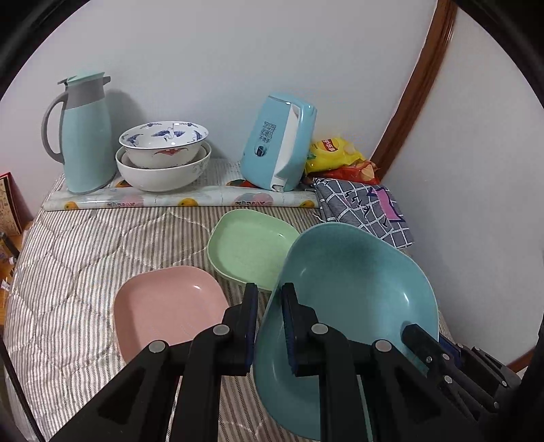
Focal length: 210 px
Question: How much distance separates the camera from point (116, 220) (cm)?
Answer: It's roughly 29.3 cm from the lens.

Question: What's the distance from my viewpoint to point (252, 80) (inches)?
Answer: 15.0 in.

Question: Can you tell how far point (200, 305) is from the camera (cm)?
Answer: About 24.3 cm.

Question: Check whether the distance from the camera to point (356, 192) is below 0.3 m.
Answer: Nope.

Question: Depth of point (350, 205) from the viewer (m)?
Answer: That's 0.429 m.

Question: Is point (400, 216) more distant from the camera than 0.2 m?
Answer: Yep.

